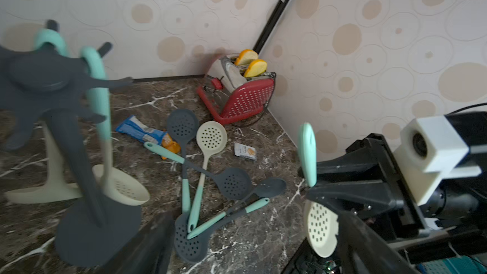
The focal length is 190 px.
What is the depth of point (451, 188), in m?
0.20
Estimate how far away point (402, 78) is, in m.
0.62
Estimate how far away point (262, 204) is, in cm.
58.8
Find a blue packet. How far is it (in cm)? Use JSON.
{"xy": [131, 126], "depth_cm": 52.5}
